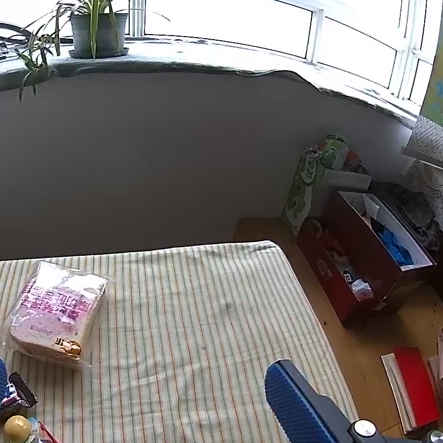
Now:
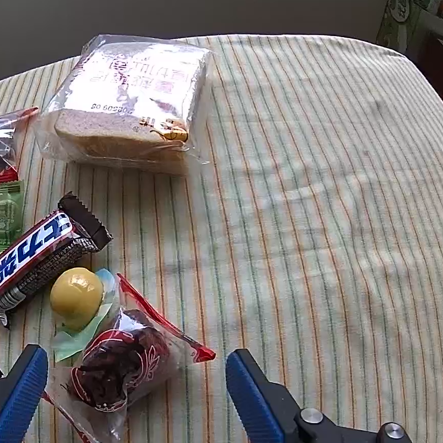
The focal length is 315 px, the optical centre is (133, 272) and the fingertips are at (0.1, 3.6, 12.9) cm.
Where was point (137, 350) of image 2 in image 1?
out of view
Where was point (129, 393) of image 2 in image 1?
out of view
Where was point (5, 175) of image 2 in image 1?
out of view
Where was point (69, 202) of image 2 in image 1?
[15, 377]
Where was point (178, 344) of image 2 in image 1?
out of view
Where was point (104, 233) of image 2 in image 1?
[33, 398]
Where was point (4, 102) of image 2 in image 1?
out of view
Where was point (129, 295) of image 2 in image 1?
[44, 432]
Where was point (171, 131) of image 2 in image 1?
[71, 348]
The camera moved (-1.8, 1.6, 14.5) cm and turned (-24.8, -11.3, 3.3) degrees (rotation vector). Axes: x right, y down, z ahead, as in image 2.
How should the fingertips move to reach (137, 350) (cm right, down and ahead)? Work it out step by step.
Match in image 1: out of view, so can't triangulate
Estimated depth ≈ 11.3 cm
Right of the camera = (x - centre x) · depth / focal length = (137 - 133) · 11.3 / 315 = 0.1 cm
Down from the camera = (y - centre y) · depth / focal length = (350 - 272) · 11.3 / 315 = 2.8 cm
From the fingertips = (right, down, depth) - fingertips = (0.1, 2.8, 11.3) - (0.1, 3.6, 12.9) = (0.0, -0.8, -1.6) cm
Would the fingertips close on that exact spot? maybe
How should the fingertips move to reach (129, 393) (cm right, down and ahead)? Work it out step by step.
Match in image 1: out of view, so can't triangulate
Estimated depth ≈ 11.6 cm
Right of the camera ≈ -0.1 cm
Down from the camera ≈ 4.7 cm
From the fingertips = (right, down, depth) - fingertips = (-0.1, 4.7, 11.6) - (0.1, 3.6, 12.9) = (-0.2, 1.1, -1.3) cm
Would the fingertips close on that exact spot? yes
